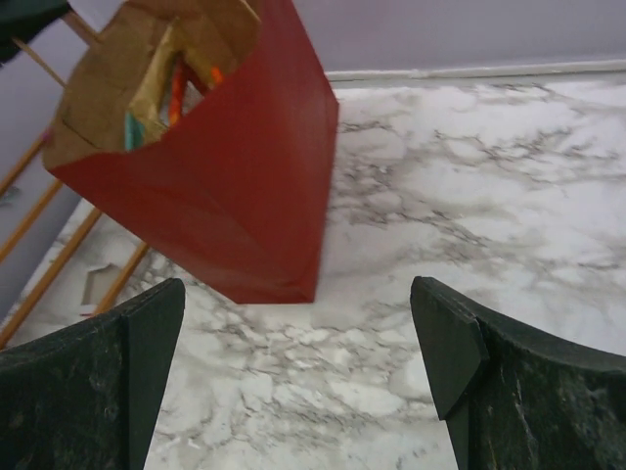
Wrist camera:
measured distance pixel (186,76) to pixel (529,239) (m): 0.42
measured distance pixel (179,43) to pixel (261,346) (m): 0.36
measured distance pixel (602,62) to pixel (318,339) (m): 0.46
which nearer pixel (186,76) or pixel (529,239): pixel (529,239)
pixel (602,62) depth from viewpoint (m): 0.44
